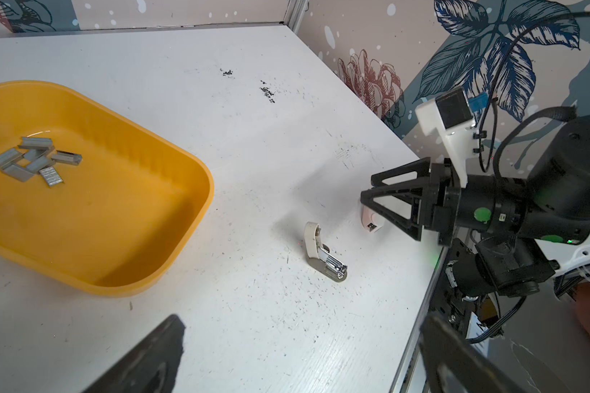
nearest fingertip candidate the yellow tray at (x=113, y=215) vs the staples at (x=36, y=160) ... The yellow tray.
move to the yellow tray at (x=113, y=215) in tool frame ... 0.221 m left / 0.072 m down / 0.187 m forward.
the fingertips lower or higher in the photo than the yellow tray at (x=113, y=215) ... Lower.
